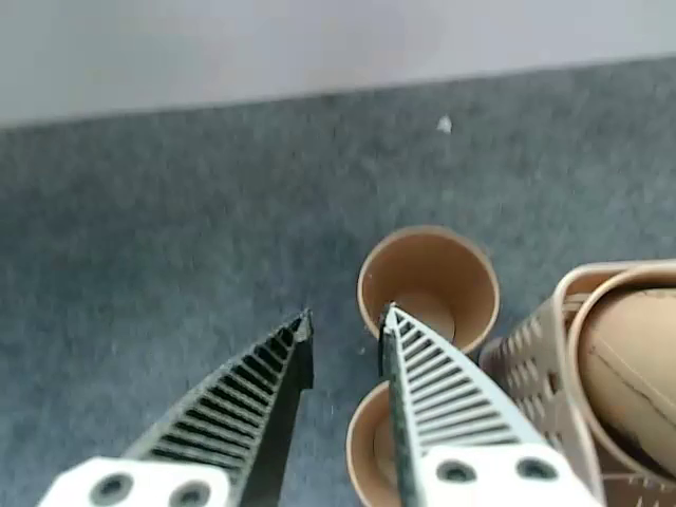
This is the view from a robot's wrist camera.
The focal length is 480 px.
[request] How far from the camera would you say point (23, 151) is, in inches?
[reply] I'd estimate 16.5 in.
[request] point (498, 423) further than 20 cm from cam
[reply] Nope
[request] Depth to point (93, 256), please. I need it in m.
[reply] Somewhere near 0.374 m.
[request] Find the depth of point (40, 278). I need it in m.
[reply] Somewhere near 0.372 m.
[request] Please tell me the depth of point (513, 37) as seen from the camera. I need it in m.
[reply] Maybe 0.365 m.
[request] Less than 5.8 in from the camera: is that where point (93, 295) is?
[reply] Nope
